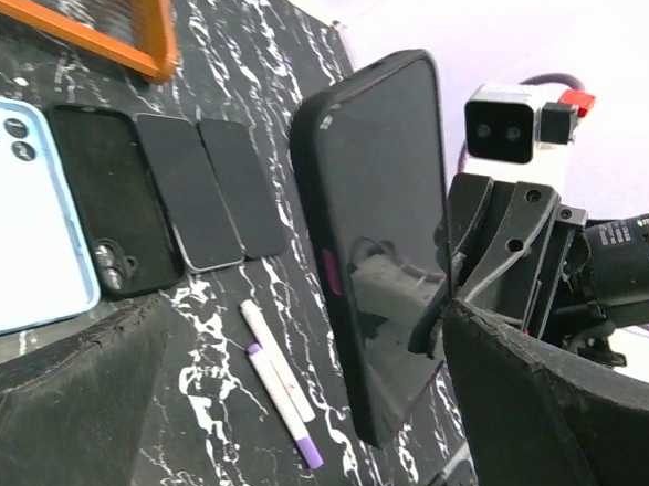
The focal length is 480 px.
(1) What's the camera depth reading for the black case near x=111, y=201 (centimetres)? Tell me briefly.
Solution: 35.2cm, roughly.
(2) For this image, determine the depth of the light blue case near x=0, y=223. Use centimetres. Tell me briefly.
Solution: 28.4cm.
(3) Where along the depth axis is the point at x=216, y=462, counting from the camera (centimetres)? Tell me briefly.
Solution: It's about 34.5cm away.
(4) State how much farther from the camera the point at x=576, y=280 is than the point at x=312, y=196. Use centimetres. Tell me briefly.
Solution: My estimate is 17.8cm.
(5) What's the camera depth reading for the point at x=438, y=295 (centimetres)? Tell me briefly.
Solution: Around 21.2cm.
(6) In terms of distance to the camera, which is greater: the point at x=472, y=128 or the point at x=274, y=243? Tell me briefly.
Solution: Farther: the point at x=274, y=243
